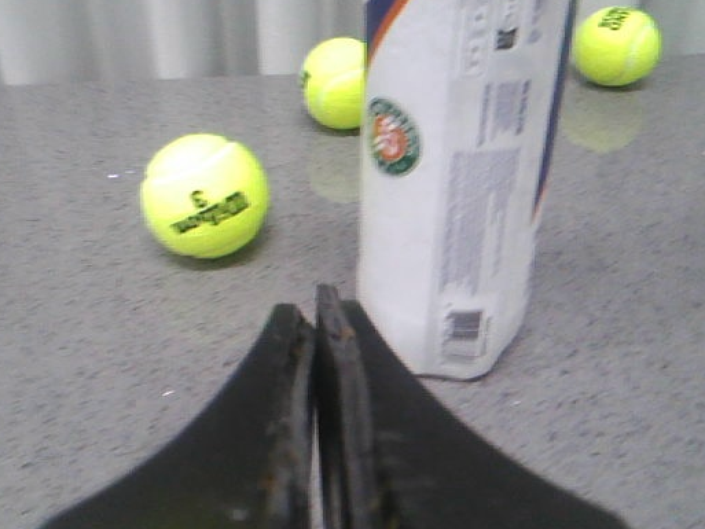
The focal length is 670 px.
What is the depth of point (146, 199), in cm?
35.5
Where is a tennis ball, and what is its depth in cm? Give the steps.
Location: (204, 188)
Edge pixels: (140, 195), (268, 195)
Apparent size = 268 - 140 = 128 px
True size: about 6.7 cm
Depth = focal length * true size / apparent size = 670 * 6.7 / 128 = 35.1 cm
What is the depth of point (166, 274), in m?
0.367
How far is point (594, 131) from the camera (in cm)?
51.3
